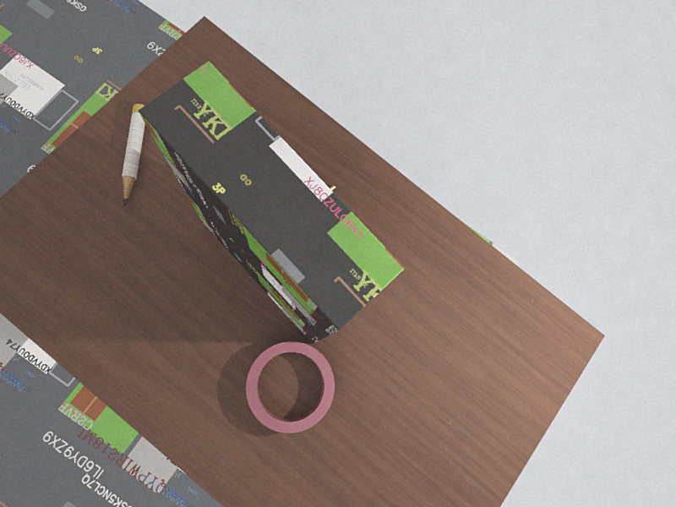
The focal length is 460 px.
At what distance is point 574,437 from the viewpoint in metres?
1.482

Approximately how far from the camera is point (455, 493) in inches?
21.18

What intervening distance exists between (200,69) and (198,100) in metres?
0.024

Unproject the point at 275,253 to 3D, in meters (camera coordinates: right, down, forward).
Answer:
(-0.040, 0.000, 0.300)

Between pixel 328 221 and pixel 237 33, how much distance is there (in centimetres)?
159.5

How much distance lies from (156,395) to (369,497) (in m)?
0.268

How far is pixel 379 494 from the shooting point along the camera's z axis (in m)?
0.528

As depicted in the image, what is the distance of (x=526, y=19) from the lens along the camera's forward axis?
1.825 meters

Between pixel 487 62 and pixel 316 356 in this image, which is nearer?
pixel 316 356

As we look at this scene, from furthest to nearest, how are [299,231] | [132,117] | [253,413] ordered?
[132,117], [253,413], [299,231]

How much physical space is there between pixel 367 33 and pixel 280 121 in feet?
4.250

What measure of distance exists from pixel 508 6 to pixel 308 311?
192.3cm

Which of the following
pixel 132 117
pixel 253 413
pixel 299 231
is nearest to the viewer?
pixel 299 231

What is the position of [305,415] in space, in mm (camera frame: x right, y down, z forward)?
(-38, 187, 533)

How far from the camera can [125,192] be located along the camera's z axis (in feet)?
1.832

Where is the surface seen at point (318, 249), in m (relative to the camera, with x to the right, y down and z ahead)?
(-0.013, -0.002, 0.304)

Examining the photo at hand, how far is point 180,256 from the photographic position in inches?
22.09

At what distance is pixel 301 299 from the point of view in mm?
337

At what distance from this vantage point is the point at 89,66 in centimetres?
60.2

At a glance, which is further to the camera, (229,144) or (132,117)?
(132,117)

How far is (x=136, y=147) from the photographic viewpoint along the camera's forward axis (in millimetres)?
570

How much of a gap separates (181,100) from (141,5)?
42.3cm
